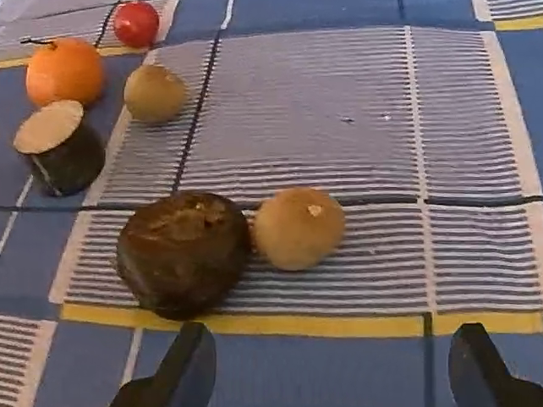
Suppose a depth-based mist overlay is applied to the picture. Which of the yellowish fruit at pixel 298,228 or the red fruit at pixel 133,21 would be hidden more by the mist?
Options: the yellowish fruit | the red fruit
the red fruit
Turning the camera which way, right or left, would fail to move the fruit group at pixel 63,67 toward the centre of the frame?
Options: right | left
right
Placing cropped thumbnails of the fruit group at pixel 63,67 and the yellowish fruit at pixel 298,228 side by side in their original left-to-right order, which would be at the right end, the yellowish fruit at pixel 298,228 or the fruit group at pixel 63,67?
Options: the yellowish fruit | the fruit group
the yellowish fruit
Printing this photo line by line beginning at the top, would the fruit group at pixel 63,67 start printing earlier than the yellowish fruit at pixel 298,228?
Options: no | yes
yes
Of the yellowish fruit at pixel 298,228 and the red fruit at pixel 133,21, how many sit further right in the photo than the red fruit at pixel 133,21: one or none?
Options: none | one
one
Would tapping the red fruit at pixel 133,21 from the right move it closer to the middle of the image?
Options: yes | no
no
